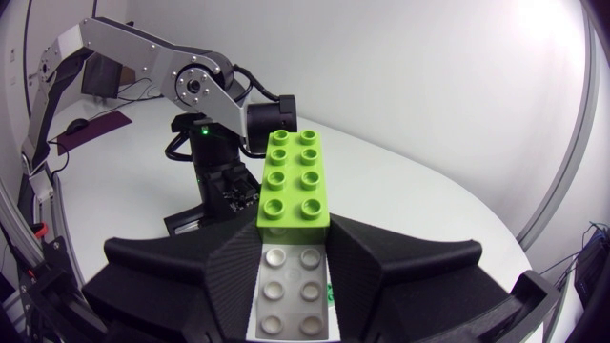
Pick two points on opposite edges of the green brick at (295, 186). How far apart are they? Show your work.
Real size ≈ 3.2 cm
Opposite edges: (261, 186), (325, 186)
Size in pixels = 325 - 261 = 64 px
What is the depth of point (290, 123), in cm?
22.3
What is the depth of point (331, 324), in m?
0.23
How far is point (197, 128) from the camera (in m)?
0.20
